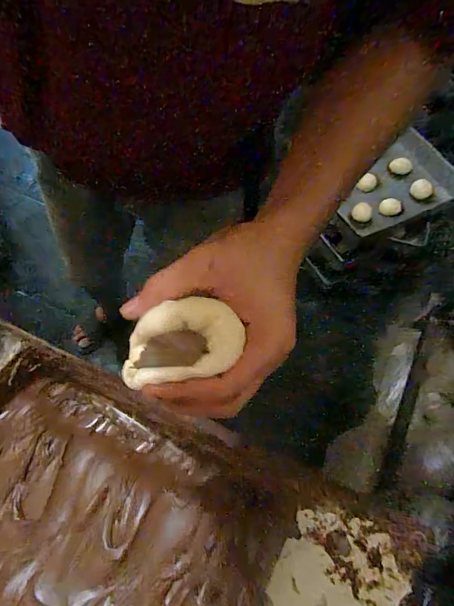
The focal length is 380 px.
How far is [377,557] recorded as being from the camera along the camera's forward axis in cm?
41.0

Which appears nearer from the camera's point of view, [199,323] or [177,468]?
[199,323]

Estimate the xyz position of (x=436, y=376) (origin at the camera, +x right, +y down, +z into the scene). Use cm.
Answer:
(22.6, 8.4, 44.6)

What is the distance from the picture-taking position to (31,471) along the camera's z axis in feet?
1.307

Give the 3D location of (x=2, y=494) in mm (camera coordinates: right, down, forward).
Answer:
(-251, 215, 382)

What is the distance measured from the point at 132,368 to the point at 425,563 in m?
0.392

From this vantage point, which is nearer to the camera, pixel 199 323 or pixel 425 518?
pixel 199 323

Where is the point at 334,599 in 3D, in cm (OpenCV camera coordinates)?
(11.2, 31.3, 38.8)

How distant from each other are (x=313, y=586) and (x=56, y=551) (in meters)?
0.276

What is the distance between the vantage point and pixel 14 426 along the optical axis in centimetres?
42.4

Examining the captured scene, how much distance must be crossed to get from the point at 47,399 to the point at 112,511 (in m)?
0.161

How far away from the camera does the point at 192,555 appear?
373mm

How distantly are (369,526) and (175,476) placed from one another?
22.2 centimetres

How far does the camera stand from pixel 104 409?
0.467 metres

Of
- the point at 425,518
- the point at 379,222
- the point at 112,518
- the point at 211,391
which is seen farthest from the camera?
the point at 425,518

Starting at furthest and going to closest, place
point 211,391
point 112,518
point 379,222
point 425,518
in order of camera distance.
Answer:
point 425,518 → point 112,518 → point 379,222 → point 211,391

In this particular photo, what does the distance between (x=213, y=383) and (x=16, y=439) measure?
1.085ft

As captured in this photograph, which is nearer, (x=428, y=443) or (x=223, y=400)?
(x=223, y=400)

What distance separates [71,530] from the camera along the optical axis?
0.371 m

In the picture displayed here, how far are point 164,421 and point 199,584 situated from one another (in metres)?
0.176

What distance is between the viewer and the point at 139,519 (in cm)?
38.5

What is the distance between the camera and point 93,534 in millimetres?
371

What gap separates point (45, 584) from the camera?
341 mm
